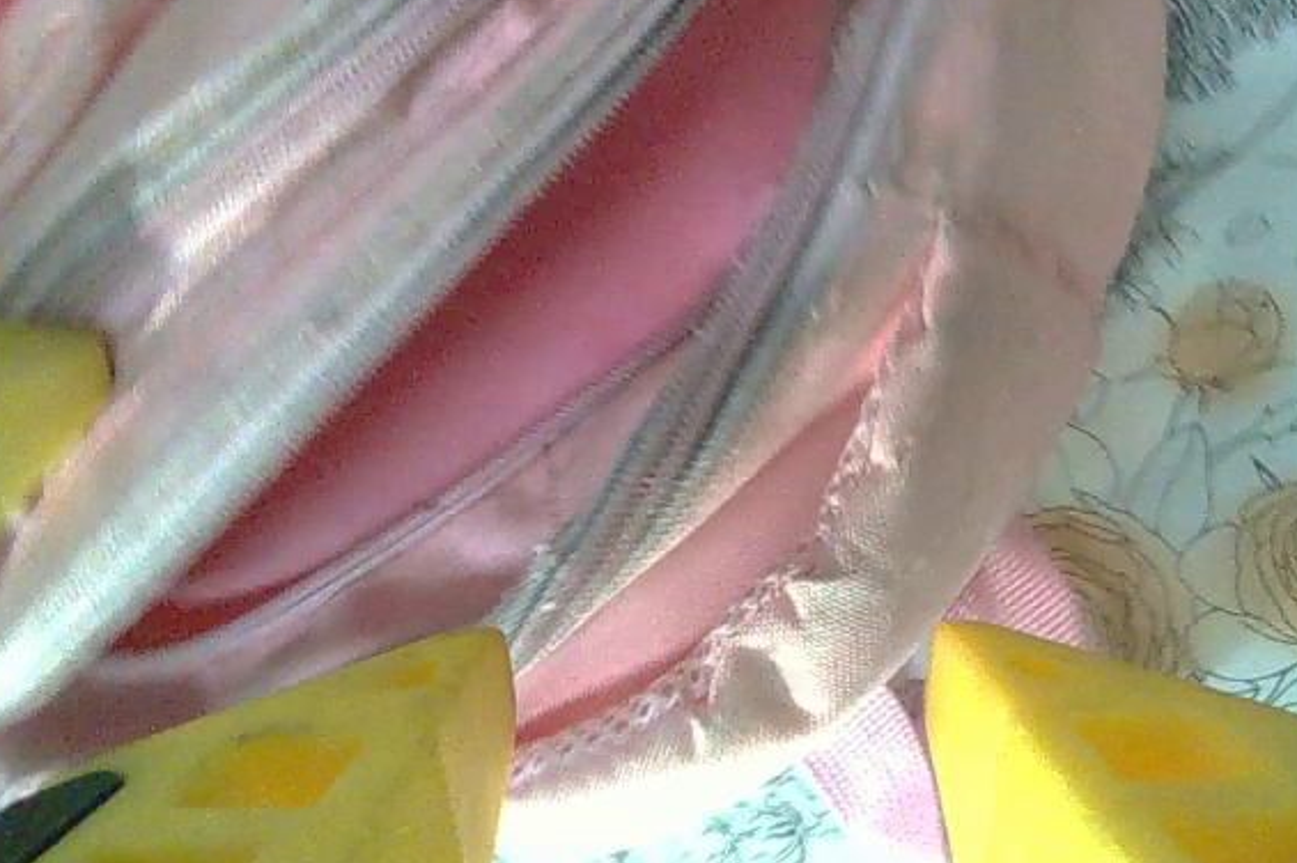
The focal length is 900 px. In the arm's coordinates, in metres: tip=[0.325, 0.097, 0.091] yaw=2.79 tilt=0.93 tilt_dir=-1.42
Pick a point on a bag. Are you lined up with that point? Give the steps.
Bag: pixel (572, 347)
Going straight down, the gripper lands at: (854, 664)
Error right in the image ≈ -0.043 m
Error up in the image ≈ 0.051 m
Image right, in the arm's axes = (cos(yaw), sin(yaw)) = (cos(2.79), sin(2.79)) = (-0.939, 0.344)
Image up, in the arm's axes = (-sin(yaw), cos(yaw)) = (-0.344, -0.939)
Move = error right × image right + error up × image up = -0.043 × (-0.939, 0.344) + 0.051 × (-0.344, -0.939) = (0.023, -0.063) m
Target = tip + move = (0.325, 0.097) + (0.023, -0.063) = (0.348, 0.034) m
Length of the move = √(0.023² + (-0.063)²) = 0.067 m
Lined up (within 0.02 m)? 0.067 ≥ 0.02, so no
